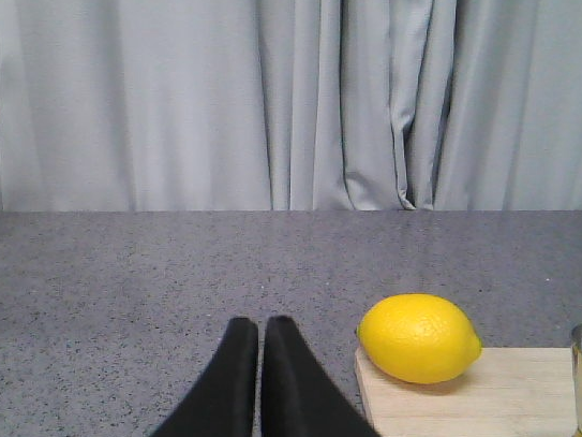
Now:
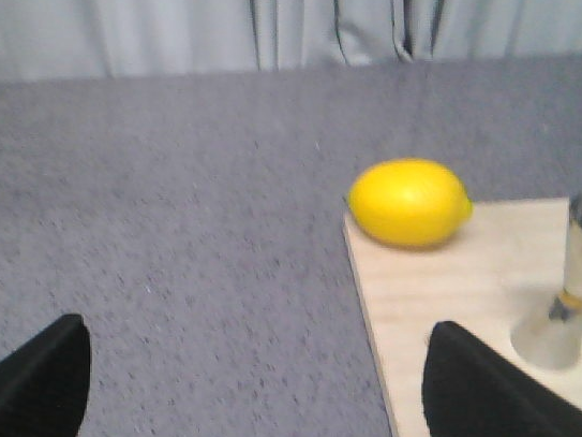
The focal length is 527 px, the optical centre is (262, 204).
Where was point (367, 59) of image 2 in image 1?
[373, 206]
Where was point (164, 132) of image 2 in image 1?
[182, 263]
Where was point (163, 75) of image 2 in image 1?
[184, 212]
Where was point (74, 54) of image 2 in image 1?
[105, 189]
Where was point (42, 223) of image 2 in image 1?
[56, 345]
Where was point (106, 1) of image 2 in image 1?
[140, 146]
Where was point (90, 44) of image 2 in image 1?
[120, 181]
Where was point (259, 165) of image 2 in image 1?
[272, 298]
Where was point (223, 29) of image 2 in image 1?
[243, 174]
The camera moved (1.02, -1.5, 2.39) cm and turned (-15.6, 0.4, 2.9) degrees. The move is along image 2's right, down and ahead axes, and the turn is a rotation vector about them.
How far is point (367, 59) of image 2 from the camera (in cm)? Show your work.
Match in image 1: (373, 206)
Lens distortion: small
Corrected for the turn = (373, 206) rotated by (15.6, -0.4, -2.9) degrees = (370, 53)
Parallax in y = 53 - 59 = -6 px, too small to triangulate
Estimated depth ≈ 70.7 cm
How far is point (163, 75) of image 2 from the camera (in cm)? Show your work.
Match in image 1: (184, 212)
Lens distortion: small
Corrected for the turn = (184, 212) rotated by (15.6, -0.4, -2.9) degrees = (174, 70)
Parallax in x = 174 - 163 = 11 px
Pixels from centre = 174 - 262 = -88 px
Depth = (focal length * move right - pixels from centre * move ahead) / parallax = (527 * 1.02 - (-88) * 2.39) / 11 = (537.54 - (-210.32)) / 11 = 747.86 / 11 = 68.0 cm
